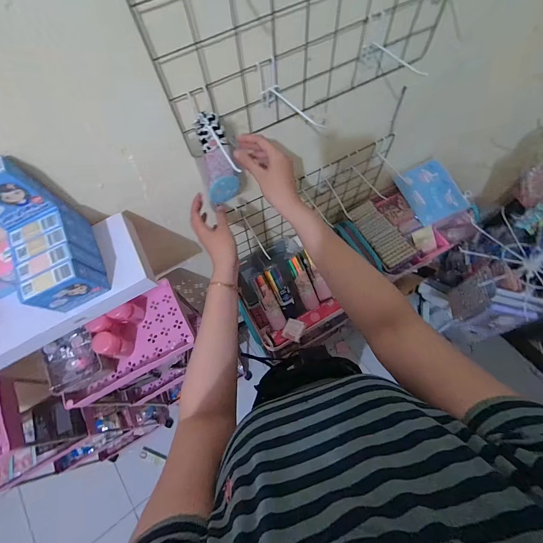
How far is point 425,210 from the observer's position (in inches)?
36.99

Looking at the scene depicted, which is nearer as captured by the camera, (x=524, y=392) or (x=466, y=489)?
(x=466, y=489)

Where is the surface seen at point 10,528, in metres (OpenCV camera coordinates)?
(-1.057, 1.041, 1.193)

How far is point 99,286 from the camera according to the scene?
0.470 m

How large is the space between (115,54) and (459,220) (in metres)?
0.984

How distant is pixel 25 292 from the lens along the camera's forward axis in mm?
412

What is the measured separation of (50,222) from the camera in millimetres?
448

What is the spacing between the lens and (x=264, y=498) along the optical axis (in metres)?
0.231

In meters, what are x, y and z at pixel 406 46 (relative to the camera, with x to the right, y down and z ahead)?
(0.255, -0.426, 0.559)

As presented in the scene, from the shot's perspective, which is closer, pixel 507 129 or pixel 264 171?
pixel 264 171

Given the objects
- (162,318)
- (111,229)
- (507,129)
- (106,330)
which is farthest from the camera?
(507,129)

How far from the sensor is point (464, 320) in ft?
3.036

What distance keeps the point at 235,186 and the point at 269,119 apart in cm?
13.7

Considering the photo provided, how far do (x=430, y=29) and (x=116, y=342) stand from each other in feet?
2.924

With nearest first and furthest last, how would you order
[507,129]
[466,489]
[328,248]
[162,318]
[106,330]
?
1. [466,489]
2. [328,248]
3. [106,330]
4. [162,318]
5. [507,129]

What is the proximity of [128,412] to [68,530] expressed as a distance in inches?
26.71

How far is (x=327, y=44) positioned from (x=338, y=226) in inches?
20.90

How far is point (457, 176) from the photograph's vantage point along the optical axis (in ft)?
3.353

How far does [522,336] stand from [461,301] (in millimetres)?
801

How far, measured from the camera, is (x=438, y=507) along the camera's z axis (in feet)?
0.651

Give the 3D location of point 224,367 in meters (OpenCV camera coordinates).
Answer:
(-0.072, 0.148, 0.451)

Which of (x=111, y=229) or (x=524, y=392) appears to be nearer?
(x=111, y=229)

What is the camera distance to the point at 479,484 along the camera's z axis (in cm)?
19.9
